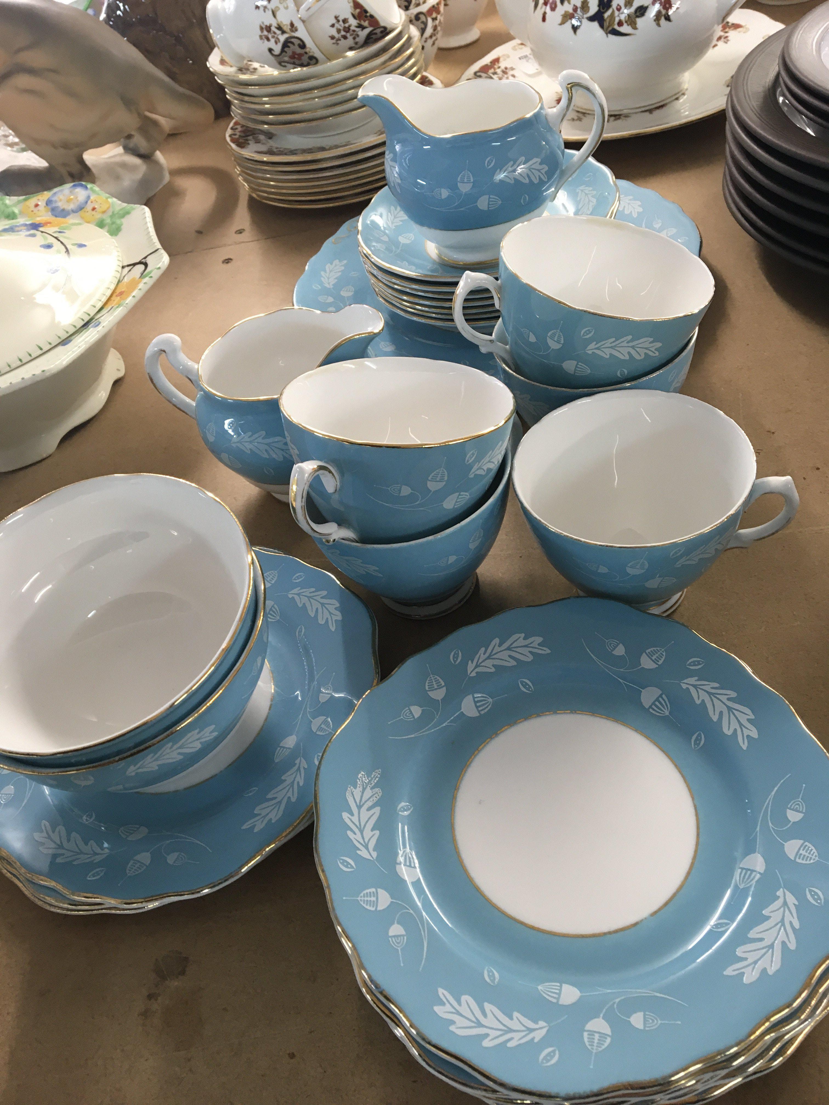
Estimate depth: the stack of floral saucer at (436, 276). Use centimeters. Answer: I'd say 45.1 cm.
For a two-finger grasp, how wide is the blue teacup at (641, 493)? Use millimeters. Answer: Around 84 mm, I'd say.
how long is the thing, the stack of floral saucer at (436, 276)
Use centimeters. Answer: Approximately 12.6 cm.
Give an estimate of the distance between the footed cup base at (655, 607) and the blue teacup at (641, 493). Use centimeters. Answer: About 5.5 cm, straight-line.
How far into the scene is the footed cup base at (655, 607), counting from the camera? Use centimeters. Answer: I'd say 38.0 cm.
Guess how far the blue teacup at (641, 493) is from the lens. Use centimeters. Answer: Looks like 41.0 cm.
